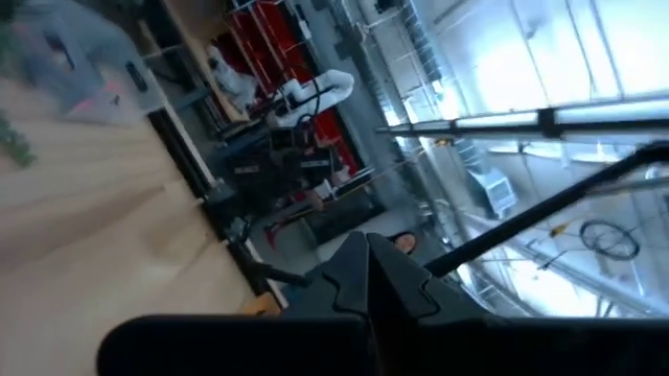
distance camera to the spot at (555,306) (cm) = 418.7
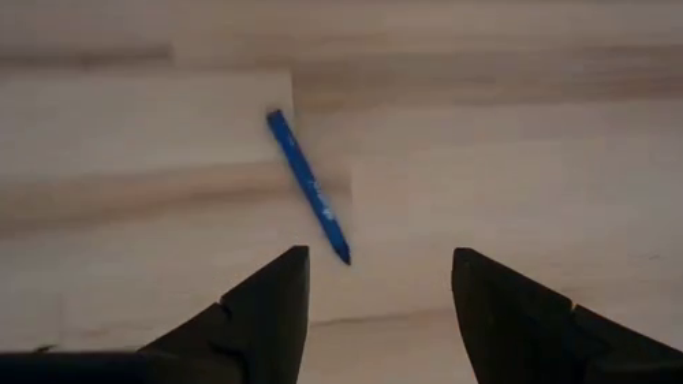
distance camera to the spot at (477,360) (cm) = 8.9
